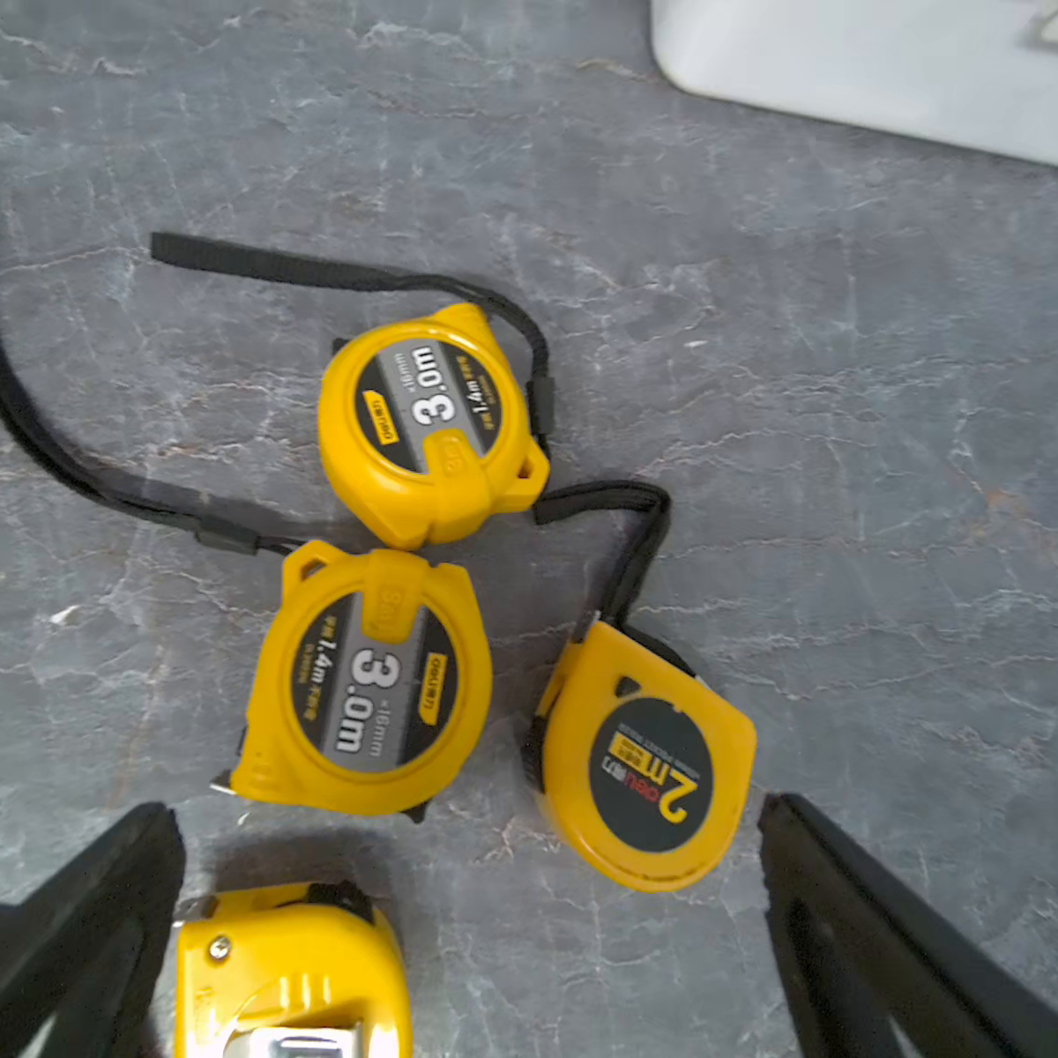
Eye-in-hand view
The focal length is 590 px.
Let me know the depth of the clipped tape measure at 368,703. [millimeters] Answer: 145
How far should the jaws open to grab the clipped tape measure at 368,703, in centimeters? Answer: 6
